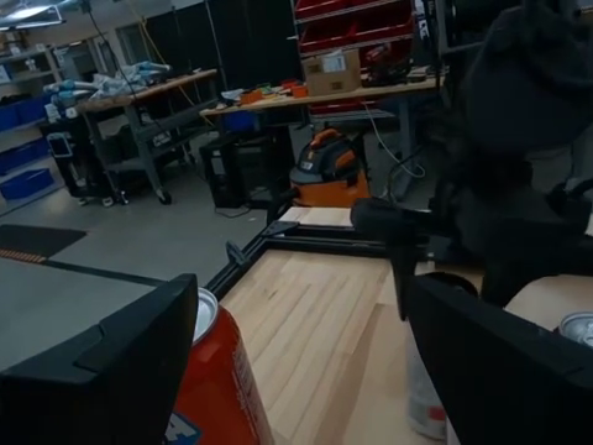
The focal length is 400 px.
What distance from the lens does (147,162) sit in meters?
3.482

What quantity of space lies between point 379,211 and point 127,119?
137.72 inches

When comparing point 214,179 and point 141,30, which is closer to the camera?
point 214,179

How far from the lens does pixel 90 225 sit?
342.2 centimetres

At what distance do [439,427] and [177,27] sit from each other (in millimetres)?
5390

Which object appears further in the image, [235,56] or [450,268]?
[235,56]

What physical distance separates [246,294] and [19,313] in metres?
2.362

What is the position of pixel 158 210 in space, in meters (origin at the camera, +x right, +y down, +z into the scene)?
(-1.208, -0.102, 3.427)

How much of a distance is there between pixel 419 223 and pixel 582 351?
256 mm

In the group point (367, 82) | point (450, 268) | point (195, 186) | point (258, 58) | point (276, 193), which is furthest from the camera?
point (258, 58)

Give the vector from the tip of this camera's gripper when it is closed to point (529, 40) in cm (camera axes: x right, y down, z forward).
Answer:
(11.8, -11.5, 10.6)

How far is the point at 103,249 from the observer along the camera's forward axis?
2955 millimetres

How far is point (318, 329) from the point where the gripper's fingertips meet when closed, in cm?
47.1

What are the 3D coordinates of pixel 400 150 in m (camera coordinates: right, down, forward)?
(0.782, -0.547, 3.098)

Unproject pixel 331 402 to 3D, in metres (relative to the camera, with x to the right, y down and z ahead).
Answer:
(0.039, 0.202, 0.450)

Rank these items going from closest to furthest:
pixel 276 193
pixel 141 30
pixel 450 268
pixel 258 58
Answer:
pixel 450 268, pixel 276 193, pixel 258 58, pixel 141 30

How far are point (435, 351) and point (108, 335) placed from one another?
0.071 meters

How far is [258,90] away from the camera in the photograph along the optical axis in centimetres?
322.1

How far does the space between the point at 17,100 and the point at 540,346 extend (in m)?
6.154

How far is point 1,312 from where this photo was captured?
7.792 ft

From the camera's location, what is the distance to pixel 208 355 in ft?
0.577

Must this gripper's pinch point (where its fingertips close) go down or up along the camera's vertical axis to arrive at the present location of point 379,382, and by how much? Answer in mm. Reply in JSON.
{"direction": "down", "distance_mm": 163}

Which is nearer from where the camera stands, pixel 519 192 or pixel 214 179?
pixel 519 192

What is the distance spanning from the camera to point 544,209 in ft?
0.865

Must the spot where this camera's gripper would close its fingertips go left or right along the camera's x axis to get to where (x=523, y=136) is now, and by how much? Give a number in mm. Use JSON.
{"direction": "right", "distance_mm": 120}

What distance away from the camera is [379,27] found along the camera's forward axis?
3.488 metres

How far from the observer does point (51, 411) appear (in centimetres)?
4.5
